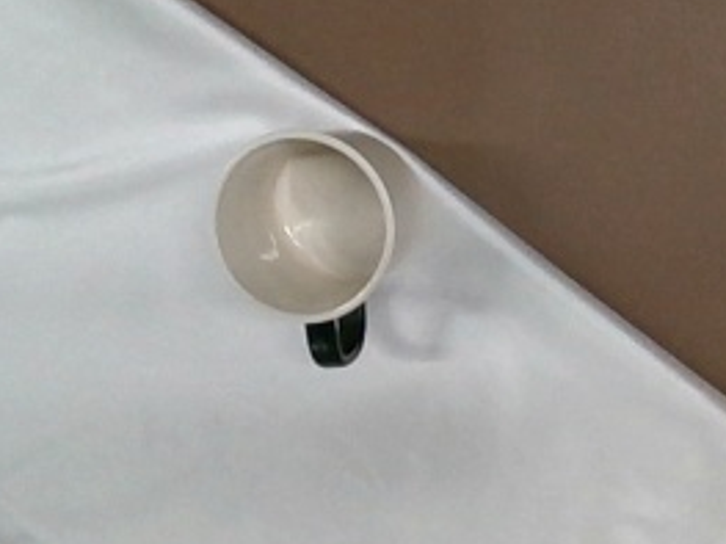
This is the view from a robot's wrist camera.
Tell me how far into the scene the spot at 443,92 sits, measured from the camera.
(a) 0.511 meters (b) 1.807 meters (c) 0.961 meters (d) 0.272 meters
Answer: (a) 0.511 meters
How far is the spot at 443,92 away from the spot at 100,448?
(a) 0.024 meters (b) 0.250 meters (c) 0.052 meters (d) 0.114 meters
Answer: (b) 0.250 meters
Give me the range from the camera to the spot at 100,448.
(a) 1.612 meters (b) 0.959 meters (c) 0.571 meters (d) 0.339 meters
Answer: (c) 0.571 meters
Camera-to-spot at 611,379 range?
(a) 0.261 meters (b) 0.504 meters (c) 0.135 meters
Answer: (b) 0.504 meters
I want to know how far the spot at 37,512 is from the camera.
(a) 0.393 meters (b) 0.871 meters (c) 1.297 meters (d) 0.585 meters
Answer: (d) 0.585 meters
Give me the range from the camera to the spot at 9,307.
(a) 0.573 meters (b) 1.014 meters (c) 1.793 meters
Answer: (a) 0.573 meters
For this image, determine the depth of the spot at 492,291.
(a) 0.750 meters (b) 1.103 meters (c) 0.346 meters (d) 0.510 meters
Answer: (d) 0.510 meters
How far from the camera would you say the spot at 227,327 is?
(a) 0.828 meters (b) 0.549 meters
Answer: (b) 0.549 meters
